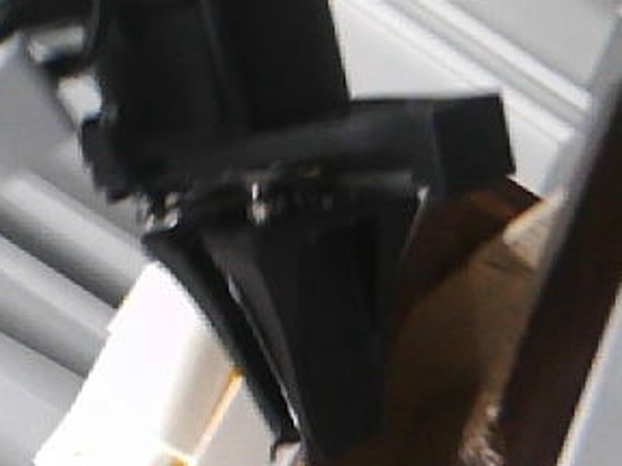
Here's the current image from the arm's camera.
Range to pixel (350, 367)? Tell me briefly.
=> Depth: 270 millimeters.
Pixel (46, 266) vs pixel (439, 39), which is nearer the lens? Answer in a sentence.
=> Pixel (46, 266) is in front.
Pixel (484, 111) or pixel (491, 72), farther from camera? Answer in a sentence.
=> Pixel (491, 72), it's more distant.
